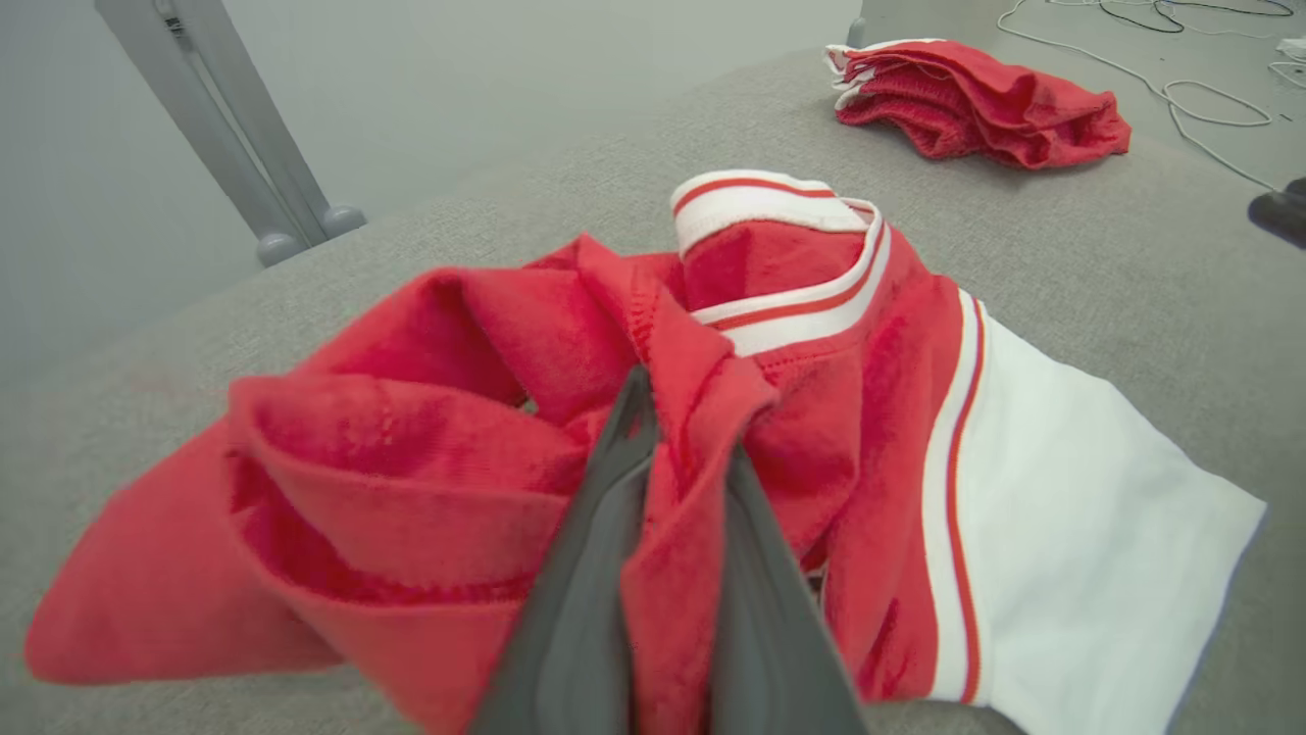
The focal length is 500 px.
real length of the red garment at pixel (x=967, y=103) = 0.193 m.
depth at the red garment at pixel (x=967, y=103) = 0.286 m.
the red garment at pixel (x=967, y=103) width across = 0.056 m.
